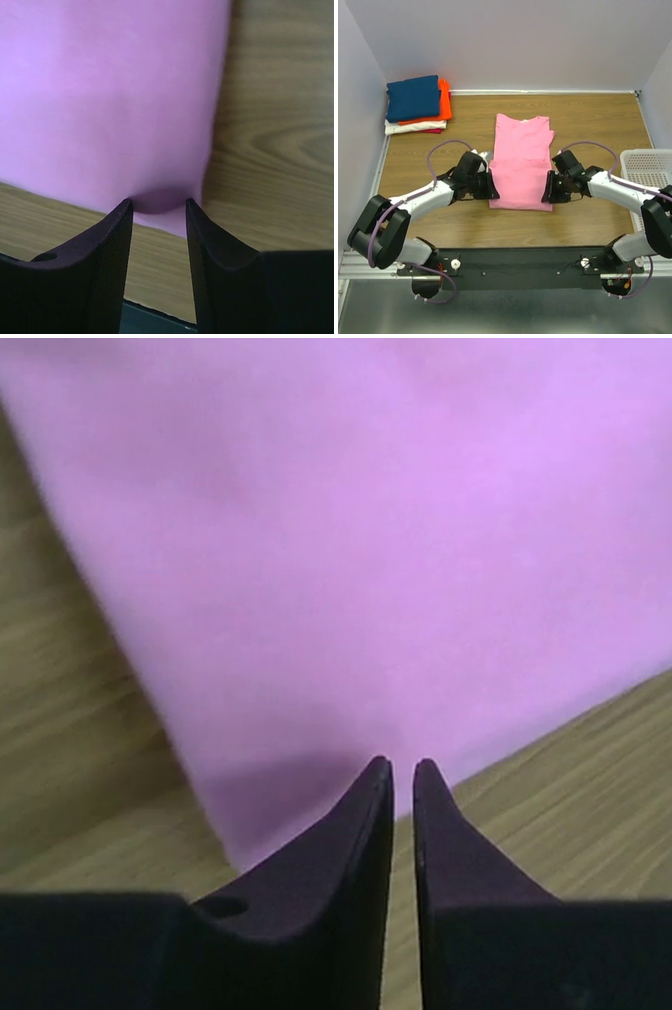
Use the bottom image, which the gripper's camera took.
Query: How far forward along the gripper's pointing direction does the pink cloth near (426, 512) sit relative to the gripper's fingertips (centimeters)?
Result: I'd say 5.6 cm.
